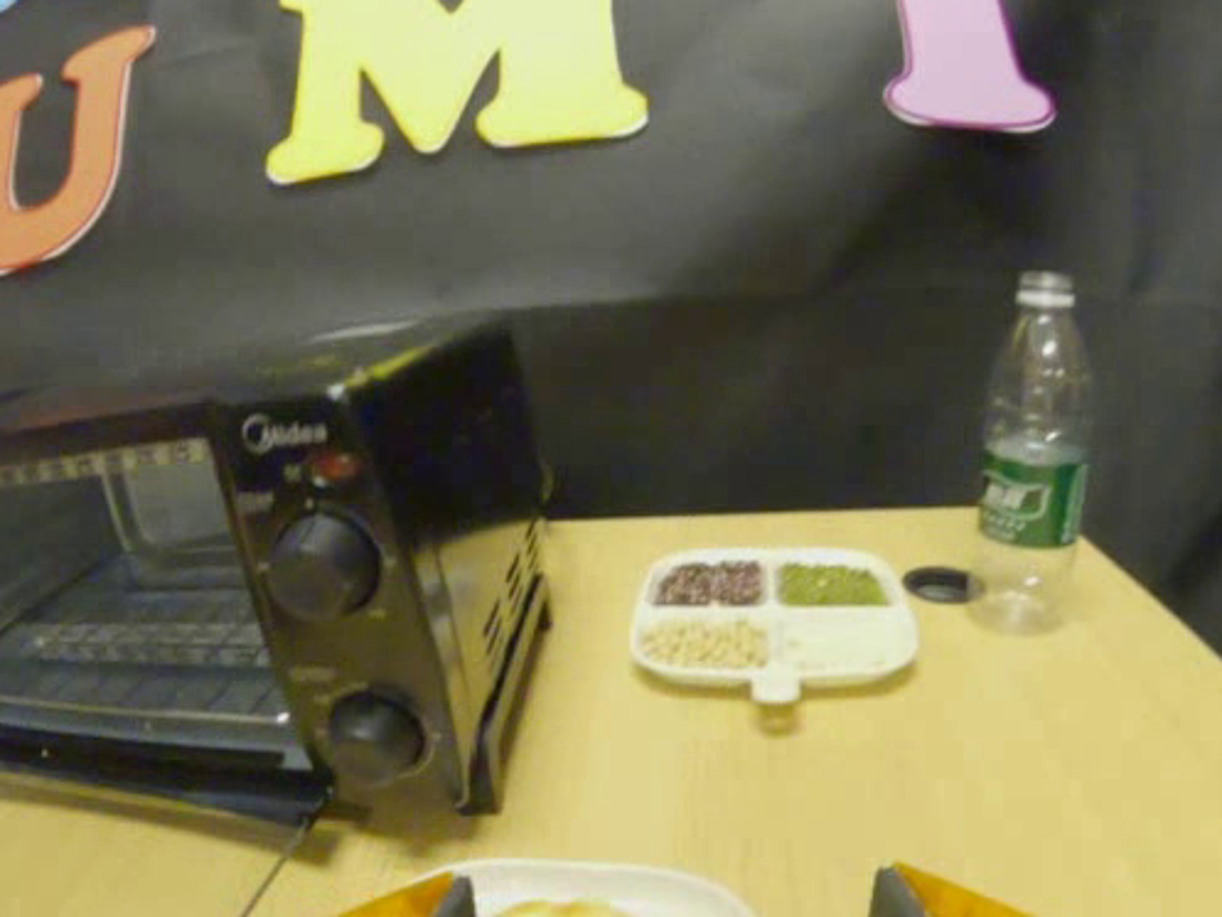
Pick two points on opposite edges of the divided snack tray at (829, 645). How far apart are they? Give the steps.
Physical size ~ 15.3 cm
Edges: (633, 624), (913, 624)
Apparent size = 913 - 633 = 280 px
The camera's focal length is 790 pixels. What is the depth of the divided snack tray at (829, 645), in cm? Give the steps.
Depth = focal length * physical size / apparent size = 790 * 15.3 / 280 = 43.2 cm
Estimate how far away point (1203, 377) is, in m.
0.588
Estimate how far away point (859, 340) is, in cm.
61.8
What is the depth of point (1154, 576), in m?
0.681
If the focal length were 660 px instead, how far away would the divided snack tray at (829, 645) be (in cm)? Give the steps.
Depth = focal length * physical size / apparent size = 660 * 15.3 / 280 = 36.1 cm
